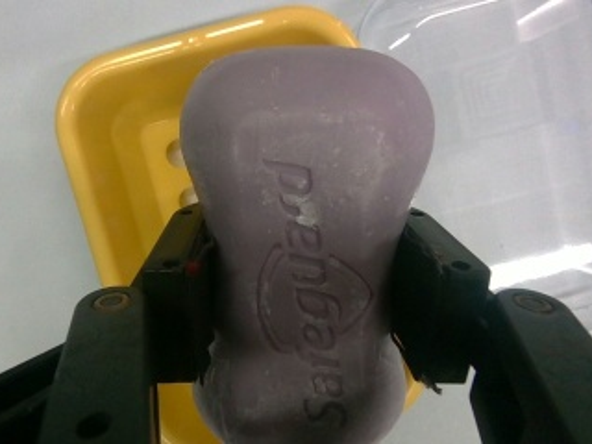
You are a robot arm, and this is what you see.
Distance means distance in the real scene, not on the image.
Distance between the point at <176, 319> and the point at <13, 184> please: Approx. 11.5 centimeters
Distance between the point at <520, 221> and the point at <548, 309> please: Approx. 10.2 centimeters
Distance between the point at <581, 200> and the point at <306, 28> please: Approx. 12.7 centimeters
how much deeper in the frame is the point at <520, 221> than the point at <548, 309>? Approx. 9.1 centimeters
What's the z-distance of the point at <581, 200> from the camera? Approx. 16.3 centimeters
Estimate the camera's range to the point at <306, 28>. Approx. 11.2 centimeters
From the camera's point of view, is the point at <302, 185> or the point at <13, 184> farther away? The point at <13, 184>
